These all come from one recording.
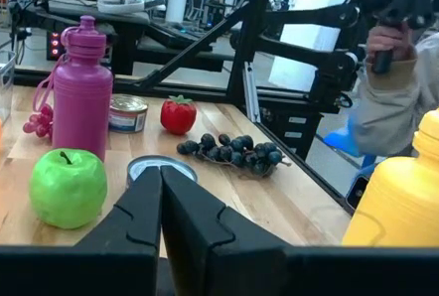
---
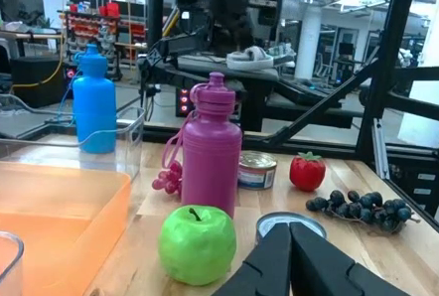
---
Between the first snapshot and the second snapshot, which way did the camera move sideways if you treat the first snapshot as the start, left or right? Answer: left
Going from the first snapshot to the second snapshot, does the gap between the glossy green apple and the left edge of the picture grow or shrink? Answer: grow
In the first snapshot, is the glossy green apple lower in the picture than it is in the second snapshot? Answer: no
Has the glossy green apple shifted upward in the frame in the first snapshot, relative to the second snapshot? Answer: yes
